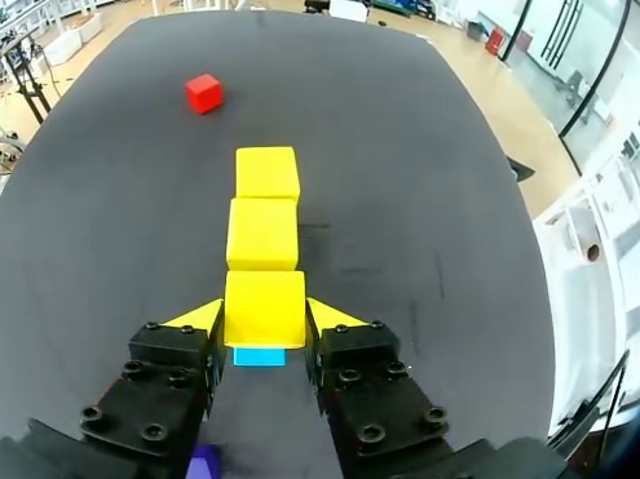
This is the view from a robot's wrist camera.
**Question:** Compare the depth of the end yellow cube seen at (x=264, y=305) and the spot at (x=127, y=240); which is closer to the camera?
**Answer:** the end yellow cube seen at (x=264, y=305)

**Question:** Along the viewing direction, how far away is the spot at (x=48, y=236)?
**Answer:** 16 cm

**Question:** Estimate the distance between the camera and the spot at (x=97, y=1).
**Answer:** 181 cm

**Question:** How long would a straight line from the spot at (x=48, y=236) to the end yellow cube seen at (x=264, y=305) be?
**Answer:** 23 cm

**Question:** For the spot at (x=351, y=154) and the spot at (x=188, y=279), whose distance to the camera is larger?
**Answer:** the spot at (x=351, y=154)

